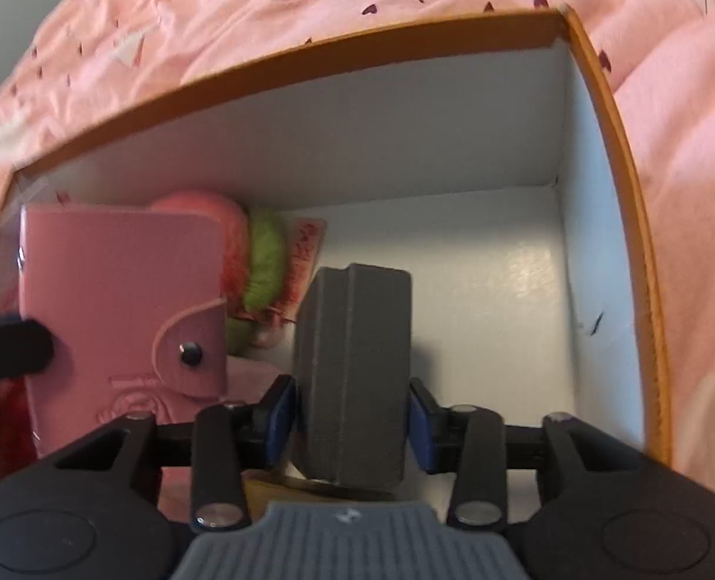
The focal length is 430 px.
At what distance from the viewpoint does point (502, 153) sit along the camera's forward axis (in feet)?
0.62

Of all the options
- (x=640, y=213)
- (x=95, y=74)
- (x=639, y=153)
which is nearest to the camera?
(x=640, y=213)

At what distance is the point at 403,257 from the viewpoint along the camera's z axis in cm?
22.6

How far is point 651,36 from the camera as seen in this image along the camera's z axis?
19.6 centimetres

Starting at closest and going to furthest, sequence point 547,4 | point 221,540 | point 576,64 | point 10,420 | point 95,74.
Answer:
point 221,540
point 576,64
point 10,420
point 547,4
point 95,74

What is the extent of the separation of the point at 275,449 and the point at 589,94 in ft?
0.44

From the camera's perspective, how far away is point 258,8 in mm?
280

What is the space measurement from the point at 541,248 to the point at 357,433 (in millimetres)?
137

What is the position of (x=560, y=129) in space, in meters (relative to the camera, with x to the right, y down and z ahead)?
(0.087, -0.068, 0.165)

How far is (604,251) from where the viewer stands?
123 millimetres

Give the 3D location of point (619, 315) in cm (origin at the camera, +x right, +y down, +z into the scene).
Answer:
(7.4, 0.8, 10.9)

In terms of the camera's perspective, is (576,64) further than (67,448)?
Yes

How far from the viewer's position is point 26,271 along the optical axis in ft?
0.38

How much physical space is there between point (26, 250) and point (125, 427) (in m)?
0.08

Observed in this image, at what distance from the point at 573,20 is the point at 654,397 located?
0.11m

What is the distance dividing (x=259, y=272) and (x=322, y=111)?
90mm

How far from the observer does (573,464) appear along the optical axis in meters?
0.07

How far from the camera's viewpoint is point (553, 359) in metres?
0.19

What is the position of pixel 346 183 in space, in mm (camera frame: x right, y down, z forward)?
(-6, -55, 225)

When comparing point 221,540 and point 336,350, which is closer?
point 221,540

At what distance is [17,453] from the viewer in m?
0.15

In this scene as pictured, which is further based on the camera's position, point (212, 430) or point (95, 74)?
point (95, 74)

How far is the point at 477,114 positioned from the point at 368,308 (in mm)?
94
